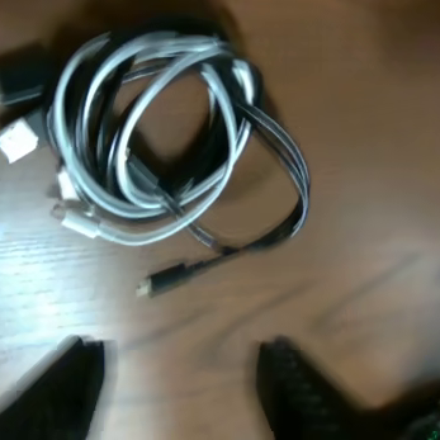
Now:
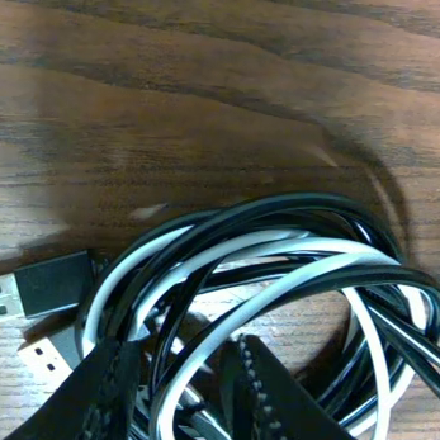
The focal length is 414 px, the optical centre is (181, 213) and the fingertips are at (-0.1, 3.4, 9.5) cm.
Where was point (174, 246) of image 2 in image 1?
[109, 45]
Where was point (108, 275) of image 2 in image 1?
[67, 65]
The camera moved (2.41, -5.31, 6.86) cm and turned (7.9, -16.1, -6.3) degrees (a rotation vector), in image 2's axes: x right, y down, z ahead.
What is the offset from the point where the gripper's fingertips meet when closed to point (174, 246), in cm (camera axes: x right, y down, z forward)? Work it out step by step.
In image 1: (109, 45)
Lens distortion: small
With the camera's turn undone = (109, 45) rotated by (-7.9, 16.1, 6.3) degrees = (242, 109)
Shift in y = 109 - 246 = -137 px
Pixels from centre = 109 - 213 = -104 px
Depth = (focal length * move down - pixels from centre * move ahead) / shift = (414 * (-5.31) - (-104) * 6.86) / (-137) = (-2198.34 - (-713.44)) / (-137) = -1484.9 / (-137) = 10.8 cm
Right of the camera = (x - centre x) * depth / focal length = (174 - 181) * 10.8 / 414 = -0.2 cm
Down from the camera = (y - centre y) * depth / focal length = (246 - 213) * 10.8 / 414 = 0.9 cm
Offset = (right, down, depth) - fingertips = (-0.2, 0.9, 10.8) - (-0.1, 3.4, 9.5) = (-0.1, -2.5, 1.3) cm
If I closed now, would that point be between the fingertips? no
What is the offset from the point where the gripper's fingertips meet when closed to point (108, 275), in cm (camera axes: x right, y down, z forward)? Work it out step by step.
In image 1: (67, 65)
Lens distortion: small
With the camera's turn undone = (67, 65) rotated by (-7.9, 16.1, 6.3) degrees = (201, 126)
Shift in y = 126 - 275 = -149 px
Pixels from centre = 126 - 213 = -87 px
Depth = (focal length * move down - pixels from centre * move ahead) / shift = (414 * (-5.31) - (-87) * 6.86) / (-149) = (-2198.34 - (-596.82)) / (-149) = -1601.52 / (-149) = 10.7 cm
Right of the camera = (x - centre x) * depth / focal length = (108 - 181) * 10.7 / 414 = -1.9 cm
Down from the camera = (y - centre y) * depth / focal length = (275 - 213) * 10.7 / 414 = 1.6 cm
Offset = (right, down, depth) - fingertips = (-1.9, 1.6, 10.7) - (-0.1, 3.4, 9.5) = (-1.8, -1.8, 1.2) cm
If I closed now, would that point be between the fingertips? no
